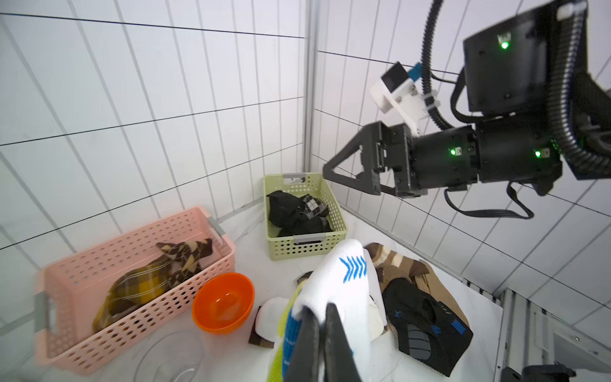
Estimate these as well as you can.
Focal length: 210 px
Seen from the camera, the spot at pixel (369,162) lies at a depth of 20.9 centimeters.
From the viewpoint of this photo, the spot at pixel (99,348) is 34.7 centimeters away.
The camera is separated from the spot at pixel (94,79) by 37.8 centimeters.
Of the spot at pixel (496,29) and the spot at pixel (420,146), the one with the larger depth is the spot at pixel (420,146).
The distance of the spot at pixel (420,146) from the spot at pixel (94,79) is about 54.1 centimeters.
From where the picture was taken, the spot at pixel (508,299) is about 50.3 centimeters away.
